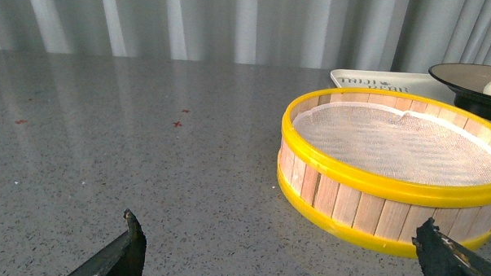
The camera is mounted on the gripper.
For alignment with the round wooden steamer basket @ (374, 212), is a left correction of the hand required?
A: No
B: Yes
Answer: A: No
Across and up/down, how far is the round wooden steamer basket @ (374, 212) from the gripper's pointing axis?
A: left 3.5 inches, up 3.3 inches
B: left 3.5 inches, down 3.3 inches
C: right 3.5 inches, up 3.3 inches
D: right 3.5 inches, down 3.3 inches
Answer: D: right 3.5 inches, down 3.3 inches
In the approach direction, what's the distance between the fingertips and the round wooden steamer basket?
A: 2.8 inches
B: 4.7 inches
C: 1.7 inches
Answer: B: 4.7 inches
